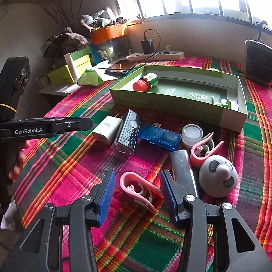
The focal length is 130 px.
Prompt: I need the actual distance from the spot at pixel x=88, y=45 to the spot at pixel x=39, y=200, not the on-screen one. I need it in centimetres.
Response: 69.8 cm

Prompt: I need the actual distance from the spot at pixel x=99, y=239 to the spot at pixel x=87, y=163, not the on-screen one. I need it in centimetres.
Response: 10.4 cm

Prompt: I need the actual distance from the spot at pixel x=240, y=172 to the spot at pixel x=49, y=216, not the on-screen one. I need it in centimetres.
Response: 18.0 cm

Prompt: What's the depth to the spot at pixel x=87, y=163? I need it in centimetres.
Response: 17.1 cm

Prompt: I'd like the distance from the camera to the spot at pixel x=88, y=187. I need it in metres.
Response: 0.143 m

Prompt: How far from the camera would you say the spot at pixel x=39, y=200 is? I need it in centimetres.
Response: 13.9 cm

